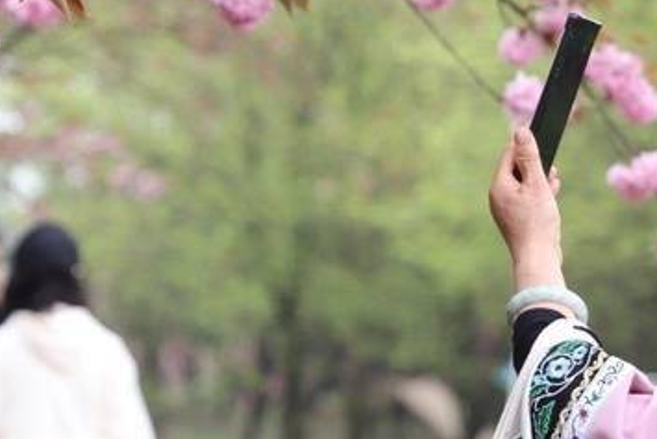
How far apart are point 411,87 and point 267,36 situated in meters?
6.97

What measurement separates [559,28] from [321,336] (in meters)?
24.1

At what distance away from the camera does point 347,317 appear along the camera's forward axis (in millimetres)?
25391

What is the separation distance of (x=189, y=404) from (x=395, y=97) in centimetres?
2040

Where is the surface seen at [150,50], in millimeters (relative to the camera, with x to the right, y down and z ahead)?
(-1517, -1442, 17302)

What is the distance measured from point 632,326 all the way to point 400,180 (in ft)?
12.4

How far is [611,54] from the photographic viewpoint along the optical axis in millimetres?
4505

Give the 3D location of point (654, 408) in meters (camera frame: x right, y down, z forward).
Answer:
(0.37, 0.22, 2.27)

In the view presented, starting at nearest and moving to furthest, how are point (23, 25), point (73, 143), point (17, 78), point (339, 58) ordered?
point (23, 25) < point (17, 78) < point (73, 143) < point (339, 58)

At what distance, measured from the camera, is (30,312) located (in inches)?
250

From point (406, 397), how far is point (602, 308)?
16018 mm

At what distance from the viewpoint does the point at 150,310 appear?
35289mm

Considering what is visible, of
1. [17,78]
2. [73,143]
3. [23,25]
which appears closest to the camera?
[23,25]

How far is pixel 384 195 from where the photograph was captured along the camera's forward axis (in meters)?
24.1

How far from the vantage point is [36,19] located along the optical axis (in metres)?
5.34

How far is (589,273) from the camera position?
19.6 metres

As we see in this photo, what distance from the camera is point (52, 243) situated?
251 inches

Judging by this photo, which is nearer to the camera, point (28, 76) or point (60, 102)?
point (28, 76)

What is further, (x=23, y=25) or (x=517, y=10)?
(x=23, y=25)

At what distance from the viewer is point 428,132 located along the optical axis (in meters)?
22.8

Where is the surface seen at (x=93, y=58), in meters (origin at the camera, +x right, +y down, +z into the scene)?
(-1.57, -1.08, 13.55)

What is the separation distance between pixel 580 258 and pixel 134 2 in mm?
7957

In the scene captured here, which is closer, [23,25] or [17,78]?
[23,25]
